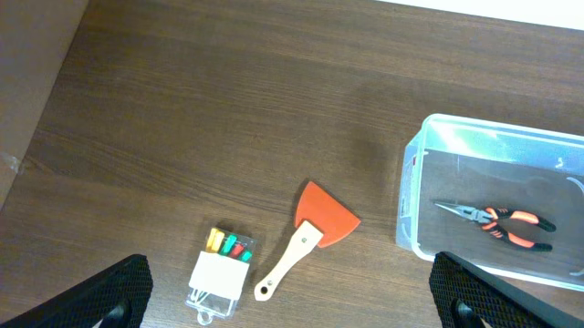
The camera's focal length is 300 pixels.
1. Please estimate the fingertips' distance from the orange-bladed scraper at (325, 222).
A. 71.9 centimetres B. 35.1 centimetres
B. 35.1 centimetres
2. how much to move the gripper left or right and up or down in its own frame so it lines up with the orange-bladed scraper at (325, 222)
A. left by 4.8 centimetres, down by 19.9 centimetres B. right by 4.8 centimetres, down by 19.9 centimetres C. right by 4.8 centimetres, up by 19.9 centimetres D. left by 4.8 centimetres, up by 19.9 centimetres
B. right by 4.8 centimetres, down by 19.9 centimetres
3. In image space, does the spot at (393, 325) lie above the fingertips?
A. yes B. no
B. no
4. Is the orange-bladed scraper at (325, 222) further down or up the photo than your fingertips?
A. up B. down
A. up
